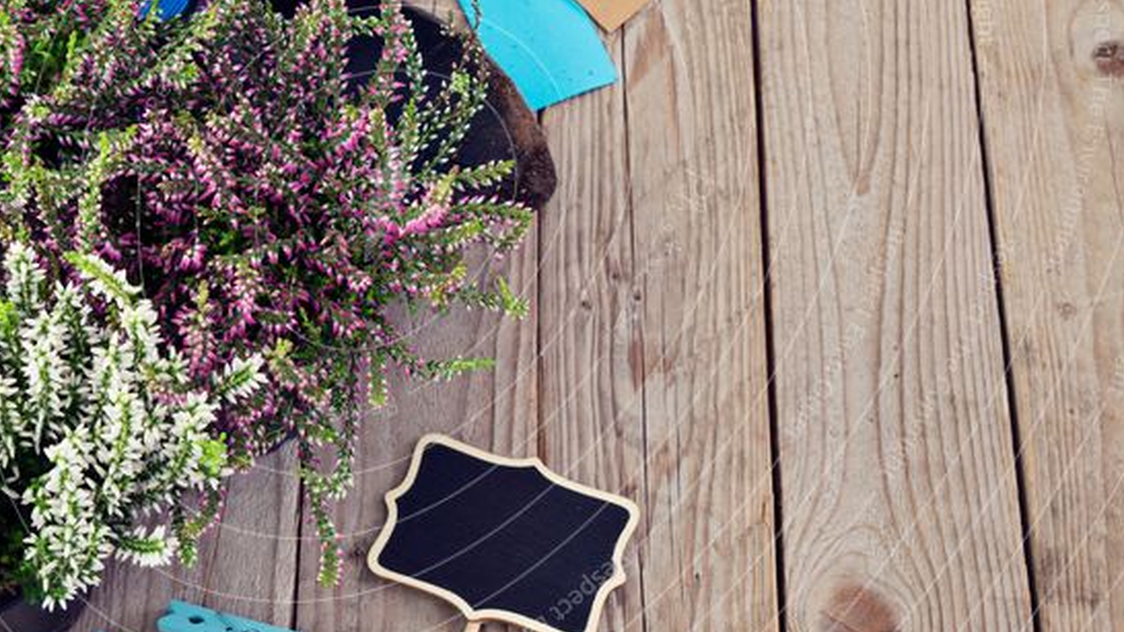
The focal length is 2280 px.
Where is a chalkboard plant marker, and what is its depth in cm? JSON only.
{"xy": [501, 550], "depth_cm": 67.5}
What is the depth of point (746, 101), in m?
0.747
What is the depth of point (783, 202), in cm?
73.2
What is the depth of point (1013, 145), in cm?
74.1
